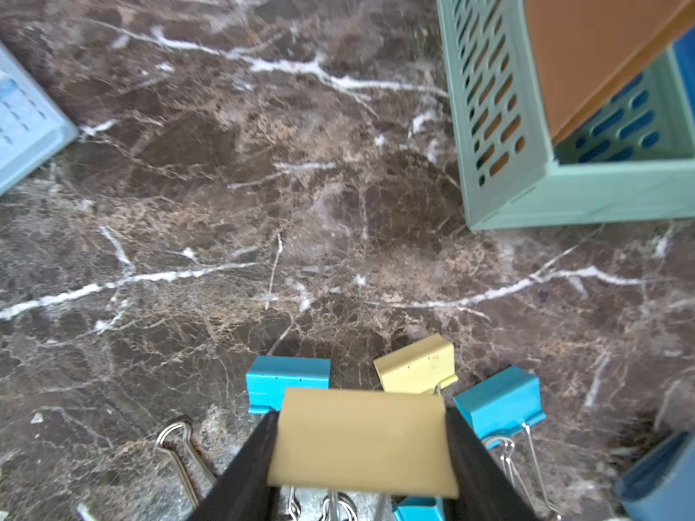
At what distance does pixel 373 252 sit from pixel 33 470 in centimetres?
25.2

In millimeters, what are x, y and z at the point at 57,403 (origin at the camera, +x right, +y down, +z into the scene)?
(-187, 86, 194)

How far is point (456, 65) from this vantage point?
0.752 feet

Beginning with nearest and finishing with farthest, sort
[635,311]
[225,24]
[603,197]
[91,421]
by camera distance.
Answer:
[603,197], [91,421], [635,311], [225,24]

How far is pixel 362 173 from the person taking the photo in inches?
8.98

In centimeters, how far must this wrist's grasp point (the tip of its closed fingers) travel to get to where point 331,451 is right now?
1.8

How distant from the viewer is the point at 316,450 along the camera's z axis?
0.079 m

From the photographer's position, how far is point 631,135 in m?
0.170

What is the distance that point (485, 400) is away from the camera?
0.185 m

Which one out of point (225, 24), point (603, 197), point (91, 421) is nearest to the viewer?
point (603, 197)

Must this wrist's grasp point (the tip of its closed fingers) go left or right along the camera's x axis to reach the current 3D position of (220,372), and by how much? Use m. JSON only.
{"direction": "left", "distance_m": 0.089}

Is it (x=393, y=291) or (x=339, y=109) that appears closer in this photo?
(x=393, y=291)

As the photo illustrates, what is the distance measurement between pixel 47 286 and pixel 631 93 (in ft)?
1.288

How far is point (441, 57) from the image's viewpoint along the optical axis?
24.9 cm

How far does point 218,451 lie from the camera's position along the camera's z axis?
0.631 feet

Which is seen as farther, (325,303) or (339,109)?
(339,109)

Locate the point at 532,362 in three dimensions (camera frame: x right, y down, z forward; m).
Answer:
(0.135, 0.070, 0.210)

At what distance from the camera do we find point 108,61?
0.772ft

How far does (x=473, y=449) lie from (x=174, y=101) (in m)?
0.280

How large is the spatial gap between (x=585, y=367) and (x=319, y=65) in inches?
11.86

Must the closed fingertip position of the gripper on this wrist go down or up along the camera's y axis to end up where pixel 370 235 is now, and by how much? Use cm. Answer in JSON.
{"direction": "up", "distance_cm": 6.8}

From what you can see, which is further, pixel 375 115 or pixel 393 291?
pixel 375 115

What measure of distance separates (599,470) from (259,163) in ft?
1.052

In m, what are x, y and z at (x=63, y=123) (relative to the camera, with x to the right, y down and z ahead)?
(-0.199, -0.090, 0.210)

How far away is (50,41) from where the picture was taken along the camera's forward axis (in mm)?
236

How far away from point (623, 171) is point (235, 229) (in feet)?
0.757

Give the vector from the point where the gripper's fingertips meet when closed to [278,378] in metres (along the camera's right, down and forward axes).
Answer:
(-0.045, 0.016, 0.085)
